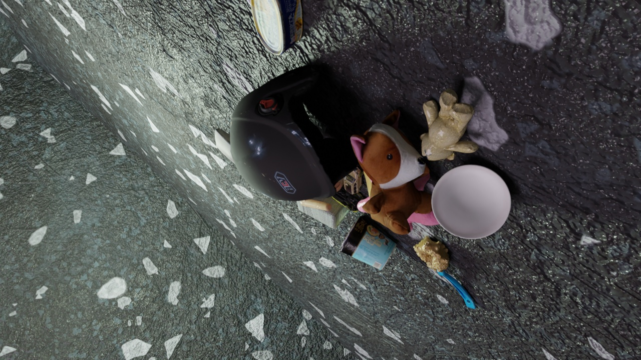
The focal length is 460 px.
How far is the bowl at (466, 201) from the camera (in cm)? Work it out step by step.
Edge pixels: (431, 201), (511, 201)
True size across the line of sight: about 12.9 cm
Size in the image = 511 - 431 = 80 px
Depth = focal length * true size / size in the image = 460 * 12.9 / 80 = 74.2 cm
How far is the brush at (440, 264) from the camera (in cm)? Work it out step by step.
Edge pixels: (416, 244), (476, 308)
True size across the line of sight: about 20.3 cm
Size in the image = sqrt((476 - 416)^2 + (308 - 244)^2) = 88 px
Depth = focal length * true size / size in the image = 460 * 20.3 / 88 = 106.1 cm
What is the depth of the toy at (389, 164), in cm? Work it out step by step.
Edge pixels: (387, 116), (407, 234)
True size across the line of sight: about 20.1 cm
Size in the image = sqrt((407 - 387)^2 + (234 - 116)^2) = 120 px
Depth = focal length * true size / size in the image = 460 * 20.1 / 120 = 77.0 cm
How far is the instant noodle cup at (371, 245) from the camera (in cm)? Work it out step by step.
Edge pixels: (349, 231), (391, 255)
True size across the line of sight: about 12.2 cm
Size in the image = sqrt((391 - 349)^2 + (255 - 231)^2) = 48 px
Depth = focal length * true size / size in the image = 460 * 12.2 / 48 = 116.9 cm
